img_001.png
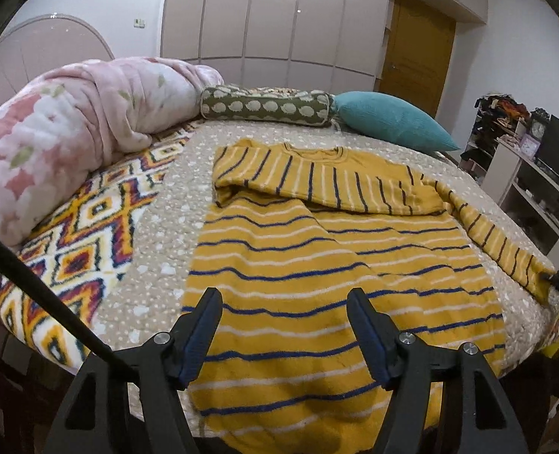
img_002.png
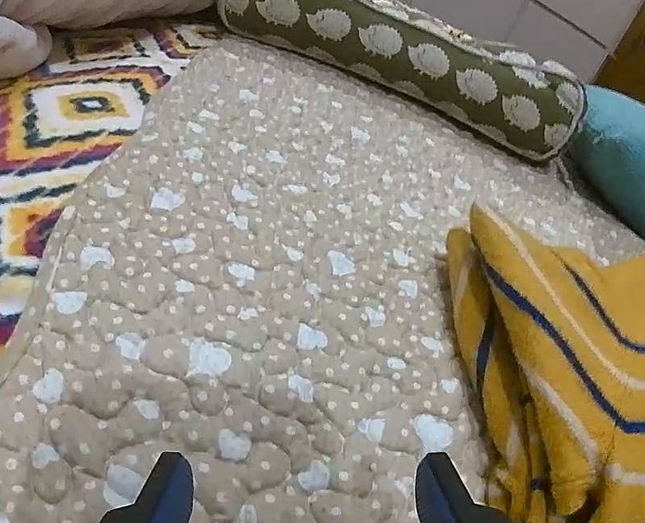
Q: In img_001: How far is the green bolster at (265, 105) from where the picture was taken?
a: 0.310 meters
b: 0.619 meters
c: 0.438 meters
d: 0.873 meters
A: b
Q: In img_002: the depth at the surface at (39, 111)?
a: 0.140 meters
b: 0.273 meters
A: b
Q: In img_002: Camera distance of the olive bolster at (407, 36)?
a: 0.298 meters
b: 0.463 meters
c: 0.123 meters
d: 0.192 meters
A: b
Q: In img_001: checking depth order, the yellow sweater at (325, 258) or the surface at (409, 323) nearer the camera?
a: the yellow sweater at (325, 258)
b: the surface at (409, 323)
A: b
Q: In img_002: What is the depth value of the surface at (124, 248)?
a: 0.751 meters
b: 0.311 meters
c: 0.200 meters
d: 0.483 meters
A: c
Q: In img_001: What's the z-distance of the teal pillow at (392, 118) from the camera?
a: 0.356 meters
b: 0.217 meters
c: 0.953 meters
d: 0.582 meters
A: d
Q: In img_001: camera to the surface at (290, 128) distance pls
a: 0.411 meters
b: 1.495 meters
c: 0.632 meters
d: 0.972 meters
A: c
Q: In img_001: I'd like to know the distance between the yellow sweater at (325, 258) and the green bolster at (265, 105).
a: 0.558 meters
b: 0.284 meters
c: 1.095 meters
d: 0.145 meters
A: a
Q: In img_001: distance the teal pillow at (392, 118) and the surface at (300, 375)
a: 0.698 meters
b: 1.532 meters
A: a
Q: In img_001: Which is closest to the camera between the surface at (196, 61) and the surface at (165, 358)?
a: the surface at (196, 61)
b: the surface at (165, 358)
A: b
